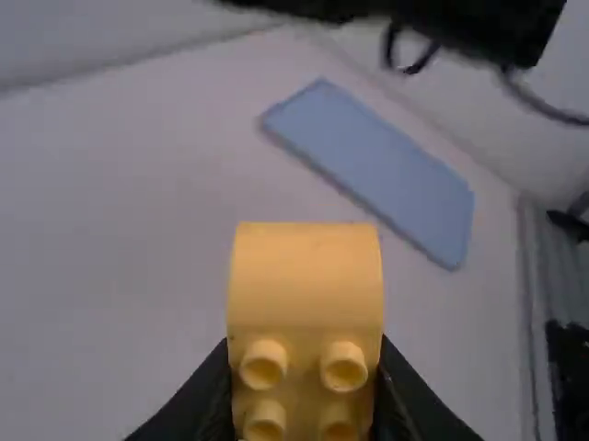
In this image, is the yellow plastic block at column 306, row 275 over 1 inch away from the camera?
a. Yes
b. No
a. Yes
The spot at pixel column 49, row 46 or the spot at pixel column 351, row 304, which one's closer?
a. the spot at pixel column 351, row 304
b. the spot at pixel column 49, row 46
a. the spot at pixel column 351, row 304
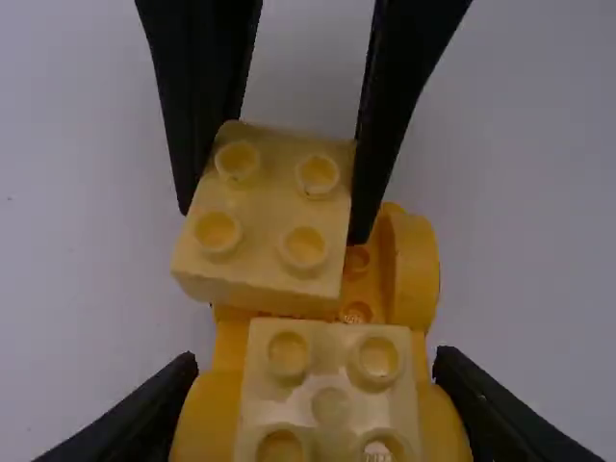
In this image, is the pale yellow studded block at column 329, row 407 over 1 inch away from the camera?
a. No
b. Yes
b. Yes
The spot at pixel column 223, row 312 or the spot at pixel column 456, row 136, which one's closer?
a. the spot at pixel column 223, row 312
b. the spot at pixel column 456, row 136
a. the spot at pixel column 223, row 312
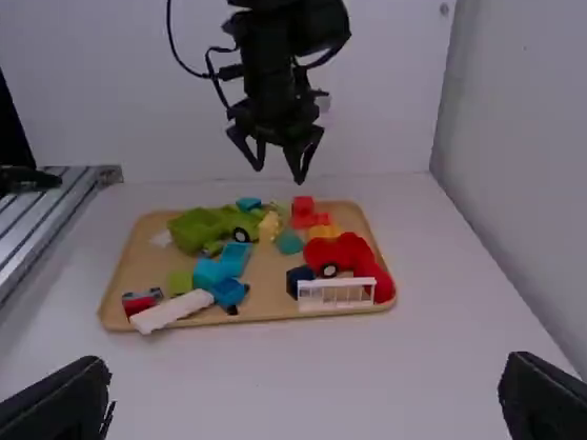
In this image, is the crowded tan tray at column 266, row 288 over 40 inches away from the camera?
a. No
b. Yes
a. No
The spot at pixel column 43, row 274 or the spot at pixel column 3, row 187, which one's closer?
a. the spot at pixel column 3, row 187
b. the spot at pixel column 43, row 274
b. the spot at pixel column 43, row 274
